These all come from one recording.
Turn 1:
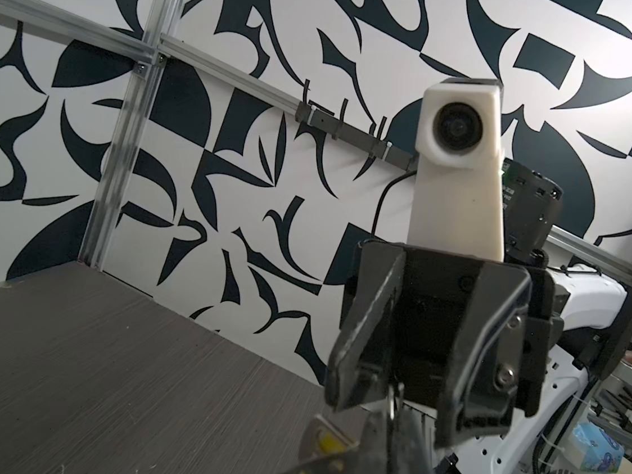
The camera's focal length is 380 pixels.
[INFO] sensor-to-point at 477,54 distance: 63.8cm
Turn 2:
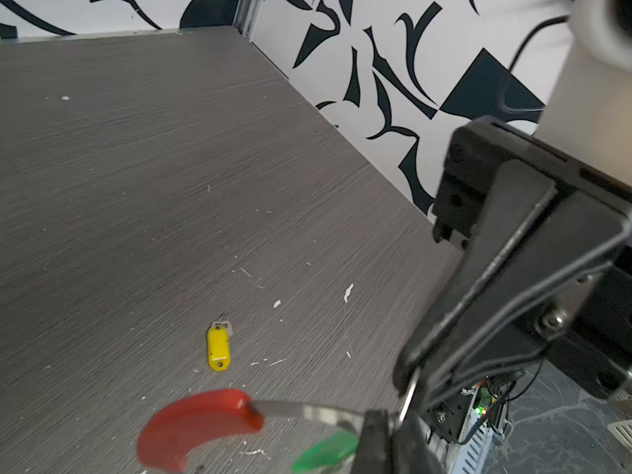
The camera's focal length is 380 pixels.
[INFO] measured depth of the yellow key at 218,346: 45.5cm
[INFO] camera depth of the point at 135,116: 61.0cm
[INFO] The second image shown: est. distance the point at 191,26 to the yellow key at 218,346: 64.8cm
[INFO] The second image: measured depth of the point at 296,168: 68.5cm
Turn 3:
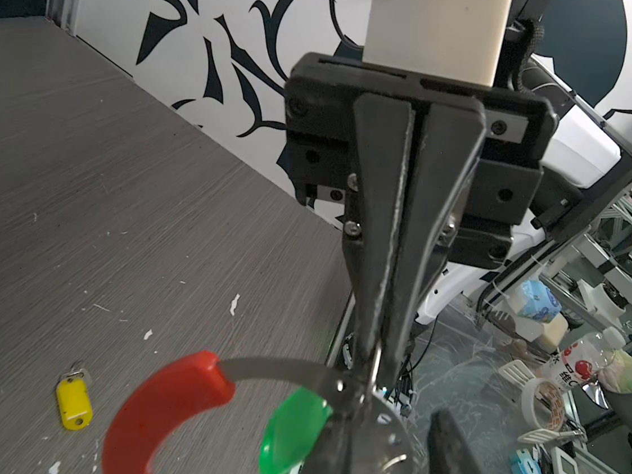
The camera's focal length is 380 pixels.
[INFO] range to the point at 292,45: 70.7cm
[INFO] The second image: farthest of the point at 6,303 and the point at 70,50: the point at 70,50
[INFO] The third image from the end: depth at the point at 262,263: 83.1cm
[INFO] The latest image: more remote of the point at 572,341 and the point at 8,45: the point at 572,341
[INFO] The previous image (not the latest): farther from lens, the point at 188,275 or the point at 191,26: the point at 191,26
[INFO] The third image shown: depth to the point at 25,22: 74.5cm
